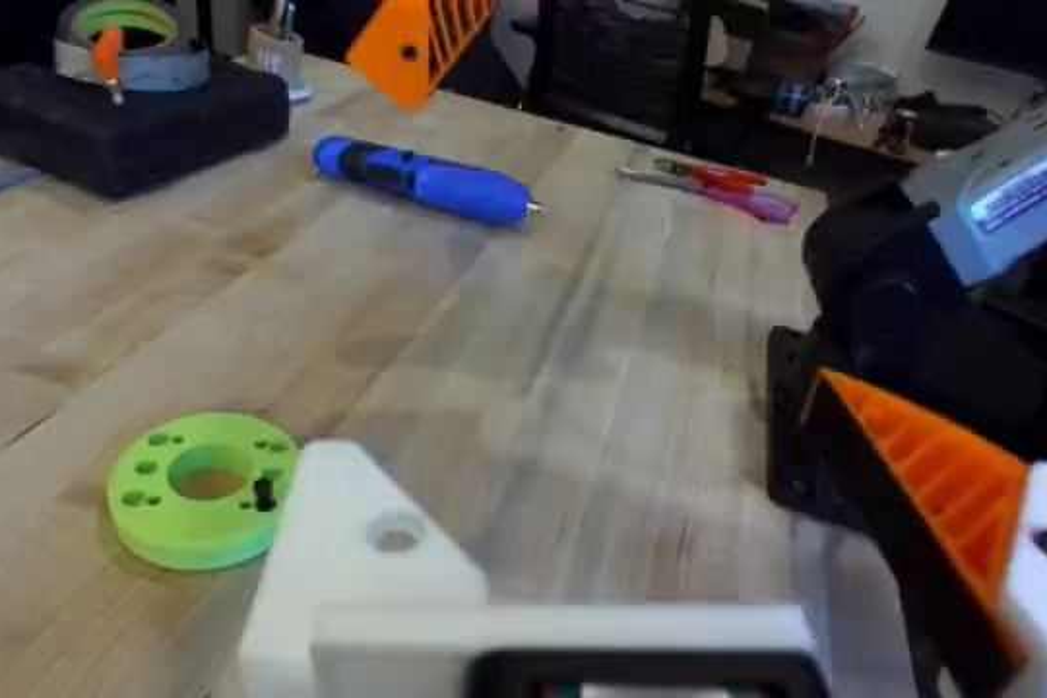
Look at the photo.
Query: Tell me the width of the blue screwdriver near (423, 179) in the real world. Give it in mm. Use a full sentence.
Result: Side to side, the width of the blue screwdriver near (423, 179) is about 45 mm.
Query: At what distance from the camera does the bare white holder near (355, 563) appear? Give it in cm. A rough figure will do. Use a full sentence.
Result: The distance between the lens and the bare white holder near (355, 563) is 10 cm.
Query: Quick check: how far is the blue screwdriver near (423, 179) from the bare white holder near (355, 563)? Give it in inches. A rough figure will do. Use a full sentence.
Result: A string stretched from the blue screwdriver near (423, 179) to the bare white holder near (355, 563) would measure 22 in.
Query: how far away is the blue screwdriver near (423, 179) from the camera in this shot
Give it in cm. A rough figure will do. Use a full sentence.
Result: Looking through the camera, the blue screwdriver near (423, 179) is about 63 cm away.
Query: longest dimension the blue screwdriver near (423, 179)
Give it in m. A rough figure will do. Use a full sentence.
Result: The maximum extent of the blue screwdriver near (423, 179) is roughly 0.22 m.
